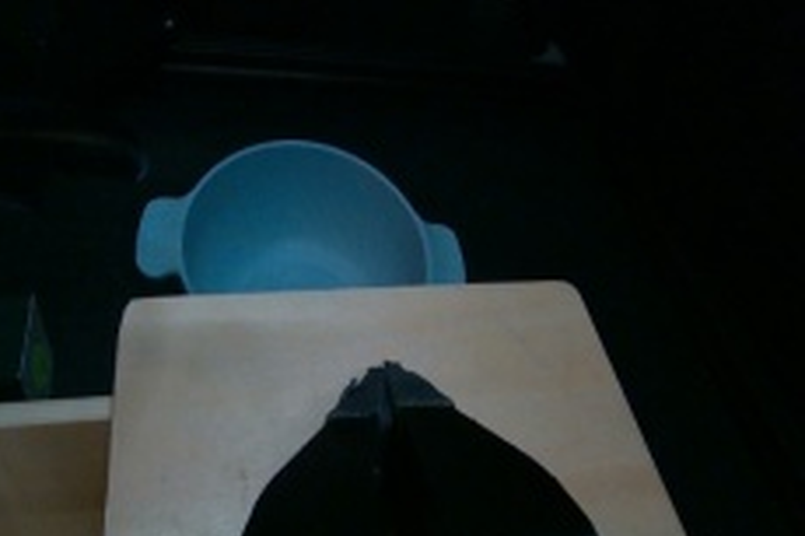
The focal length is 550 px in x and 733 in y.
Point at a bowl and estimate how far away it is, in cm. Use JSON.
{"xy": [295, 236], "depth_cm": 34.3}
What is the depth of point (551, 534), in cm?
7.4
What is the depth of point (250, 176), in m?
0.32
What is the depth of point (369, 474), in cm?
9.2
